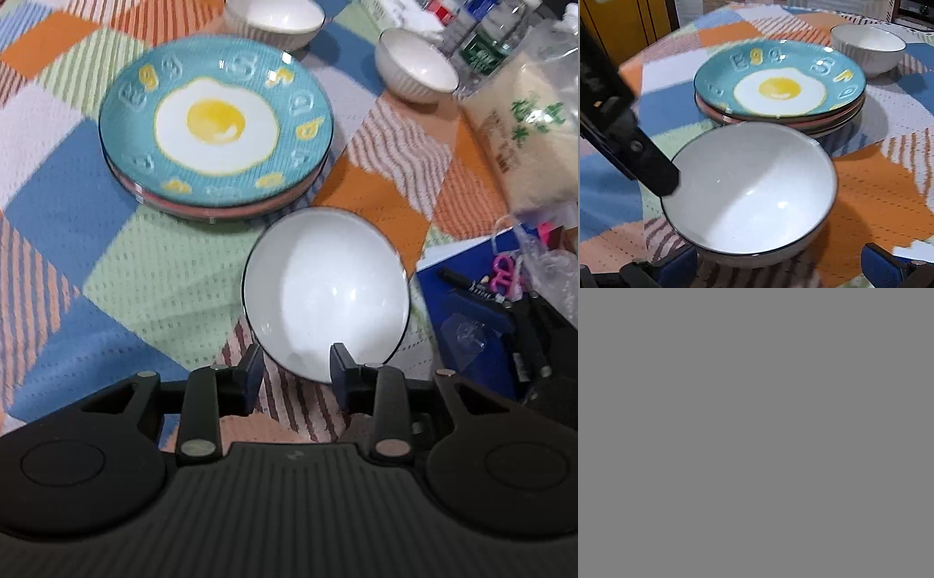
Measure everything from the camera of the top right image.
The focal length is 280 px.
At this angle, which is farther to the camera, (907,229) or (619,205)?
(619,205)

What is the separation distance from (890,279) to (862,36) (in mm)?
443

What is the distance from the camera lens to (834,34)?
417mm

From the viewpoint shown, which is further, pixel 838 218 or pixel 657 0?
pixel 657 0

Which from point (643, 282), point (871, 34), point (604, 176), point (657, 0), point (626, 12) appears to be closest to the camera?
point (643, 282)

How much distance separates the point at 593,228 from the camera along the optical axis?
0.229 meters

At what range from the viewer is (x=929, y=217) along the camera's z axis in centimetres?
21.6

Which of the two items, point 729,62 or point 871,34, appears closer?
point 729,62

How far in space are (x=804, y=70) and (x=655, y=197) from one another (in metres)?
0.254

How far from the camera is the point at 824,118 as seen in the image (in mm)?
260

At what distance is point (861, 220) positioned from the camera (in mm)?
221

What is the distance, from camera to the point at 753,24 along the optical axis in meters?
0.625

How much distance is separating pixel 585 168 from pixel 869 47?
0.460m

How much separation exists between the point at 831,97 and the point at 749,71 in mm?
122

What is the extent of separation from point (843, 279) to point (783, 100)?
207 mm

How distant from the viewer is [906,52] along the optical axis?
50.3 cm

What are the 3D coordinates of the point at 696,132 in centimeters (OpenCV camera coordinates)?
(-7.1, -1.4, 32.8)

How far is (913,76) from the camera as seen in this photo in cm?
42.3

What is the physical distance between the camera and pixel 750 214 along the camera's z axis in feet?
0.531

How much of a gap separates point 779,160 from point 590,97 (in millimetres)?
119

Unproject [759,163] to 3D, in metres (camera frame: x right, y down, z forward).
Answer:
(0.002, 0.013, 0.179)

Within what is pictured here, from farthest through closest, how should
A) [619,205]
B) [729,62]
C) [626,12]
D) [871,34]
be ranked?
[626,12], [871,34], [729,62], [619,205]

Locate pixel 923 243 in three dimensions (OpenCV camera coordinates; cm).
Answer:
(13.4, 7.6, 19.0)
